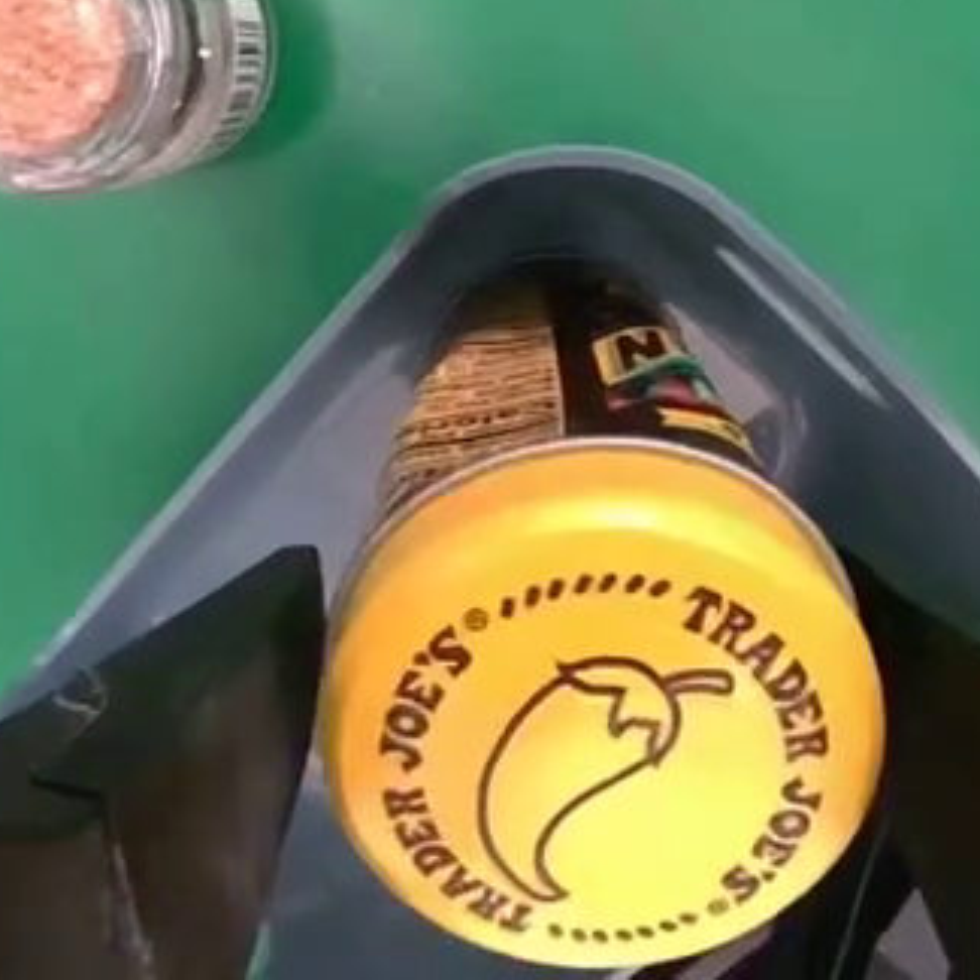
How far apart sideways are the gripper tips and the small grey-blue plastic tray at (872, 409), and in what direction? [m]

Estimate: 0.046 m to the right.

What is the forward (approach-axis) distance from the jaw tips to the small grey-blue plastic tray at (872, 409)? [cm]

Something like 4.8 cm.

